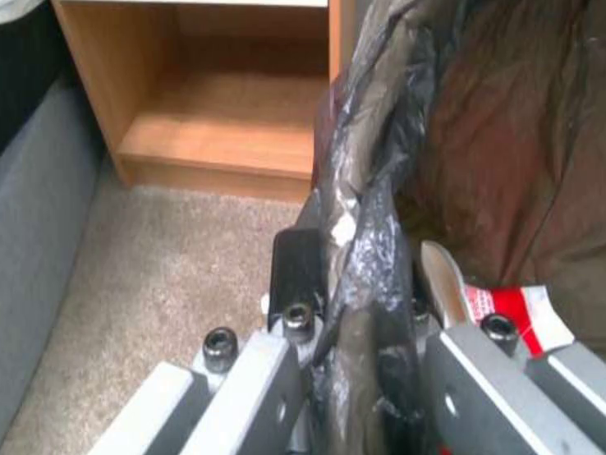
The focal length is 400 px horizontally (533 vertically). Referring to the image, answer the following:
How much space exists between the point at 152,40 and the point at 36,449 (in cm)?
55.3

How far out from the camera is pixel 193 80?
805 mm

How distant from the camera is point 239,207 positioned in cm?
72.7

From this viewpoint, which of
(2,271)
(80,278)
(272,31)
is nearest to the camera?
(2,271)

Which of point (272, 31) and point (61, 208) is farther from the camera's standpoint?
point (272, 31)

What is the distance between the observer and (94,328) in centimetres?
61.5

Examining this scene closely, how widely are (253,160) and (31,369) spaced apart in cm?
40.4

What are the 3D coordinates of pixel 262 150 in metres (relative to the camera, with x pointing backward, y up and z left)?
(-0.696, 0.101, 0.071)

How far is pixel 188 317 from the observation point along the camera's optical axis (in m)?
0.620

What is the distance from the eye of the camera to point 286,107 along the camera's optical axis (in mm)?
750

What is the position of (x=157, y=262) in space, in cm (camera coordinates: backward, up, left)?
(-67.2, -4.3, 24.5)

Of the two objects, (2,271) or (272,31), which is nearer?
(2,271)

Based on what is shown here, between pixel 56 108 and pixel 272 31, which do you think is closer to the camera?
pixel 56 108

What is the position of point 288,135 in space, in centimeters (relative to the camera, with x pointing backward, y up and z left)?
(-71.2, 12.5, 2.6)

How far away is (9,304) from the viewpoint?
52.3 centimetres

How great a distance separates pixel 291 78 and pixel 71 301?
19.49 inches

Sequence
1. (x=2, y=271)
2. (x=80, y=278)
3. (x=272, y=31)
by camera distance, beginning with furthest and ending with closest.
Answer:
(x=272, y=31), (x=80, y=278), (x=2, y=271)

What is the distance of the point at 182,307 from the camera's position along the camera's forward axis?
62.9 centimetres

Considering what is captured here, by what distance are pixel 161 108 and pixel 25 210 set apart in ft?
0.933

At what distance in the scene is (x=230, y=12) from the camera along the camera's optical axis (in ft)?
2.792

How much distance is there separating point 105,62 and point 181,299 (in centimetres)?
32.3

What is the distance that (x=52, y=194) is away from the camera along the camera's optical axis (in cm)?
61.8

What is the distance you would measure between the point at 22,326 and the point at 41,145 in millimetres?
199
